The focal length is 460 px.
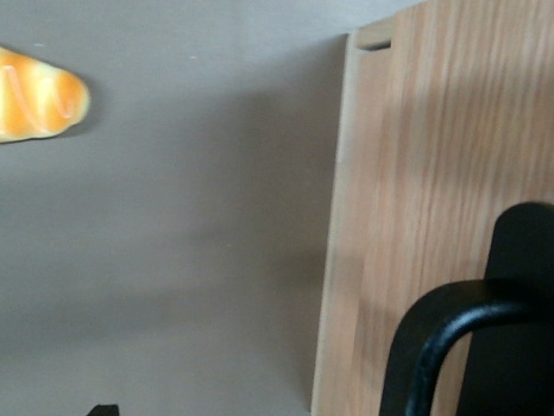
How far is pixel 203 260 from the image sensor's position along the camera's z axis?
361 millimetres

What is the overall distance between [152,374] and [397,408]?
29.8 cm

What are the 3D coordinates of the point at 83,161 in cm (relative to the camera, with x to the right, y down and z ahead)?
(-13.4, -3.2, 32.5)

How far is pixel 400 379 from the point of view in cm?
12.3

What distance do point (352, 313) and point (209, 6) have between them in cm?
23.9

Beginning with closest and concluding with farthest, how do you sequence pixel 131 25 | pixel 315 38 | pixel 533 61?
pixel 533 61 → pixel 131 25 → pixel 315 38

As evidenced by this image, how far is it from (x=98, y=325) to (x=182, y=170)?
13.7 cm

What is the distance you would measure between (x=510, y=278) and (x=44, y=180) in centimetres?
29.8

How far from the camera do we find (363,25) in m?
0.350

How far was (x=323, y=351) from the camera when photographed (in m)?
0.395

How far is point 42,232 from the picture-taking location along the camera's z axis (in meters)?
0.328

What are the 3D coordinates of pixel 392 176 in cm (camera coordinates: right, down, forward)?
(5.2, -1.4, 20.8)

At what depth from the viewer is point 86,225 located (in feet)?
1.097

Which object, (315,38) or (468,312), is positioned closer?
(468,312)

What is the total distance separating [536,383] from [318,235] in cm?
26.0

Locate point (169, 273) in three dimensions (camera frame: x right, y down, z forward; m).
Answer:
(-0.083, 0.052, 0.357)

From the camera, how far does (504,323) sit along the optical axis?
0.125m

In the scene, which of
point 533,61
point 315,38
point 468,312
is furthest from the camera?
point 315,38

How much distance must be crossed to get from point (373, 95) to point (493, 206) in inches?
7.03

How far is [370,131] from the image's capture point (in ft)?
1.040

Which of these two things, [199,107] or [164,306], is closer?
[199,107]

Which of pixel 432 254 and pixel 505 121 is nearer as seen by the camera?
pixel 505 121

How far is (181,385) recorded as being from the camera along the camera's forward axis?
382mm
